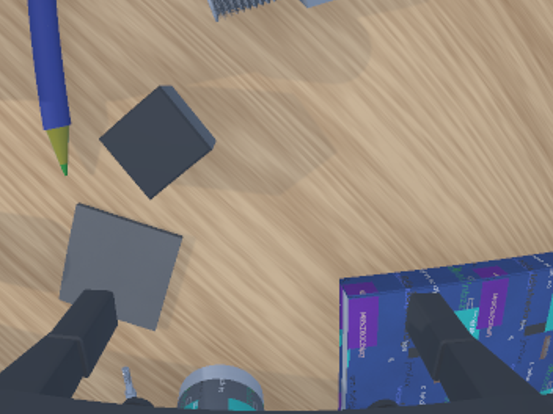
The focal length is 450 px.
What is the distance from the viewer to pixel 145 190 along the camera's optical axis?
0.199 m

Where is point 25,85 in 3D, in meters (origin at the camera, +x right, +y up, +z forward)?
(-0.138, 0.069, 0.215)

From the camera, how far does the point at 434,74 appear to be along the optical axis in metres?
0.232

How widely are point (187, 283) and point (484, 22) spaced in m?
0.230

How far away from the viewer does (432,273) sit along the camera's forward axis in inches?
10.06

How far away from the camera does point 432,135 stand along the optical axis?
0.241 meters

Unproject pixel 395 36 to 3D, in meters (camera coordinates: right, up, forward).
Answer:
(0.064, 0.092, 0.225)

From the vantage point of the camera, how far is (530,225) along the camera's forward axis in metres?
0.262

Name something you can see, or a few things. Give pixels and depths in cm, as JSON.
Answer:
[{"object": "cube", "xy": [157, 140], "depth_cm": 19.4}, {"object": "tile", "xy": [120, 264], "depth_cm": 24.2}, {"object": "book", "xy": [500, 306], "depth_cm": 24.8}, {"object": "marker", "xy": [47, 57], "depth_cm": 19.9}]

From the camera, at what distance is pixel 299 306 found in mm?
263

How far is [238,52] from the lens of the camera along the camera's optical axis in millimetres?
222

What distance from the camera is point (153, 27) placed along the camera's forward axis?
21.4 cm
